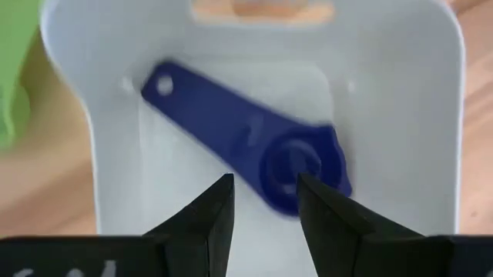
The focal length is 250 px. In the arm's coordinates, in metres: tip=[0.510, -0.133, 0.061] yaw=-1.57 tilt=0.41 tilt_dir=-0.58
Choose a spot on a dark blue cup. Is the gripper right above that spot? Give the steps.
Dark blue cup: at (246, 142)
Going straight down, the gripper lands at: (249, 172)
Error right in the image ≈ -0.001 m
Error up in the image ≈ 0.016 m
Image right, in the arm's axes = (cos(yaw), sin(yaw)) = (cos(-1.57), sin(-1.57)) = (0.001, -1.000)
Image up, in the arm's axes = (-sin(yaw), cos(yaw)) = (1.000, 0.001)
Move = error right × image right + error up × image up = -0.001 × (0.001, -1.000) + 0.016 × (1.000, 0.001) = (0.016, 0.001) m
New position = tip + move = (0.510, -0.133) + (0.016, 0.001) = (0.526, -0.132) m
Distance to move = √(0.016² + 0.001²) = 0.016 m
Lined up (within 0.02 m)? 0.016 < 0.02, so yes
